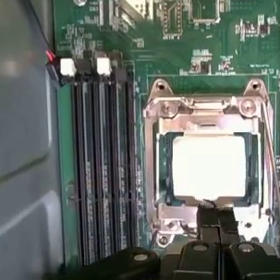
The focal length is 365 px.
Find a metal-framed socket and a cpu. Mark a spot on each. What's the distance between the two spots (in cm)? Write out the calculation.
Metal-framed socket: at (205, 102), depth: about 21.0 cm
Cpu: at (209, 167), depth: about 21.2 cm
Offset across the image: about 3.8 cm
Depth offset = 21.2 - 21.0 = 0.2 cm
Straight-line distance = sqrt(offset across the image^2 + depth offset^2) = sqrt(3.8^2 + 0.2^2) = 3.8 cm
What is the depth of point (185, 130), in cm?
21.1
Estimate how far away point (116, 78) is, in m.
0.20
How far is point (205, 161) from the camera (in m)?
0.21
